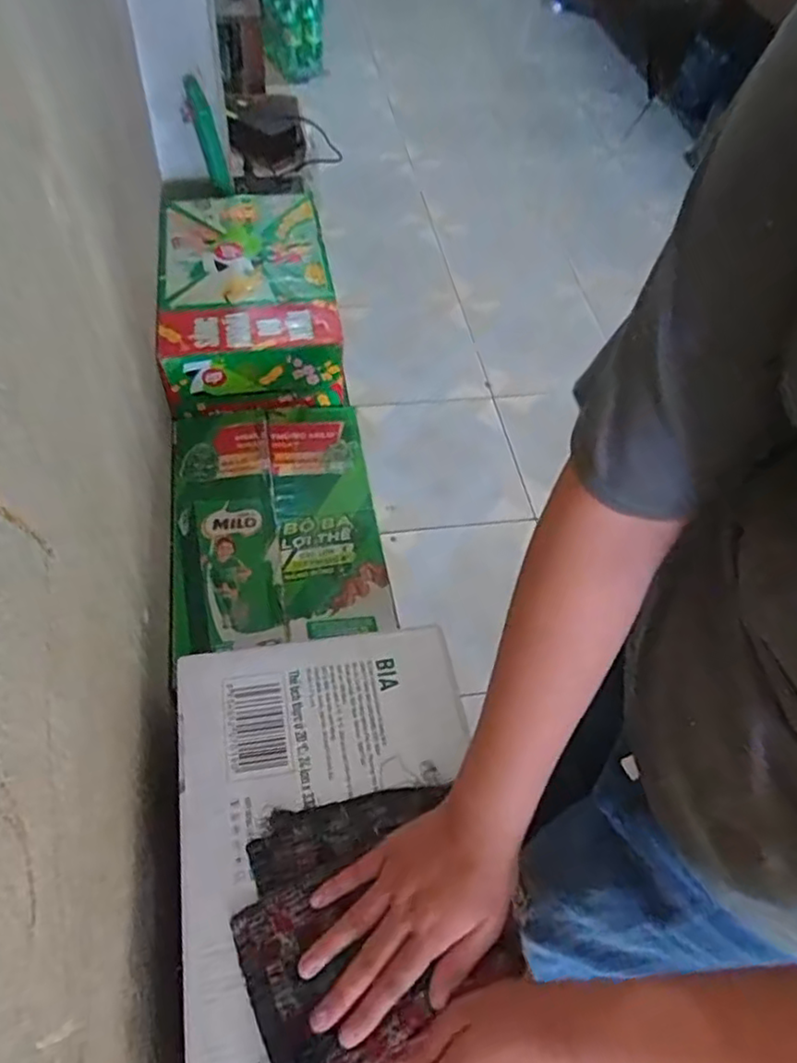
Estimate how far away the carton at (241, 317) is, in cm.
94.2
